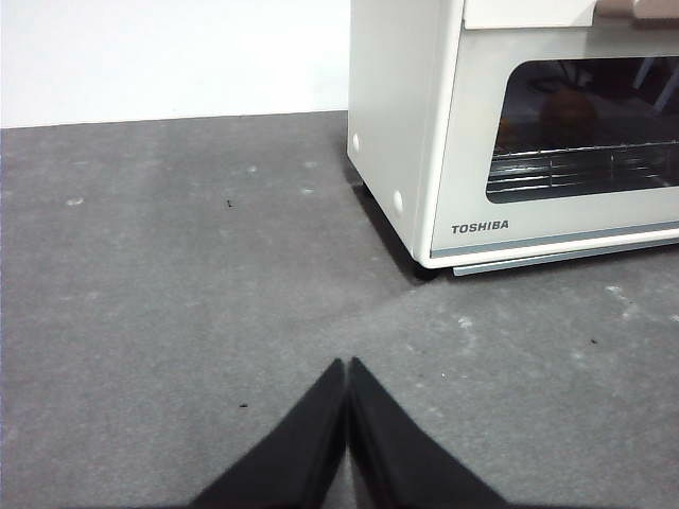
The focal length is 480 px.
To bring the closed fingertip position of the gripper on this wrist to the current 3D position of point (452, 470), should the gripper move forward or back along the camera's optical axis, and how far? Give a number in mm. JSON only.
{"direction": "back", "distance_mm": 42}

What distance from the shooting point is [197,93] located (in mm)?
667

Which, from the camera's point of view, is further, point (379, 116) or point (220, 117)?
point (220, 117)

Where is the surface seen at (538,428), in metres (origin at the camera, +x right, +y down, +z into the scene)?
(0.100, 0.091, 0.254)

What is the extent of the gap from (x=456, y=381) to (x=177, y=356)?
0.549 feet

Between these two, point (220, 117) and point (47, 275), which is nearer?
point (47, 275)

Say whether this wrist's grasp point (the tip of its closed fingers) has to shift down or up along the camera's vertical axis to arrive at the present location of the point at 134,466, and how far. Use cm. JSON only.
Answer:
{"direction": "down", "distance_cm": 7.1}

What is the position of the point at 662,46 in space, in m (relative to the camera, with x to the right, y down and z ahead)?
(0.182, -0.121, 0.278)

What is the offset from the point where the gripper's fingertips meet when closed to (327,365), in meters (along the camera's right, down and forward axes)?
(-0.013, 0.037, 0.166)

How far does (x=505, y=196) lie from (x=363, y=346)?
0.136 metres

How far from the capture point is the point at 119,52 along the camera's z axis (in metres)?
0.617

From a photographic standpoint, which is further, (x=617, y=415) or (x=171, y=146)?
(x=171, y=146)

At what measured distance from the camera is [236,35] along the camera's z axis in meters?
0.635

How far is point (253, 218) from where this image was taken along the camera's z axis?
44.3 centimetres

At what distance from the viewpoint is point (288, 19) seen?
25.13 inches

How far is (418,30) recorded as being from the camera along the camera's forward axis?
0.283m

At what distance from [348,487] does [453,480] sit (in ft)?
0.538

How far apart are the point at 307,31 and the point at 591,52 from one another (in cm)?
46.5

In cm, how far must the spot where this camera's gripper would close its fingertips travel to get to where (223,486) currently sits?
5.1

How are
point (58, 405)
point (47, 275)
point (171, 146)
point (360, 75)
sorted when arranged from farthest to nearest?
point (171, 146) > point (360, 75) > point (47, 275) > point (58, 405)

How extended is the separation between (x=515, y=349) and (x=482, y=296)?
0.179 feet

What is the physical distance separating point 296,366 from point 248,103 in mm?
505

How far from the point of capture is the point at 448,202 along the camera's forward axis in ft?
1.019

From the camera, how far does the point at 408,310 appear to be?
1.098 feet

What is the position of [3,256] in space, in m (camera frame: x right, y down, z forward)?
(-0.272, 0.001, 0.383)

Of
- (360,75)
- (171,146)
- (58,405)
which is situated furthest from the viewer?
(171,146)

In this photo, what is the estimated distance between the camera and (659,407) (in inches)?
10.51
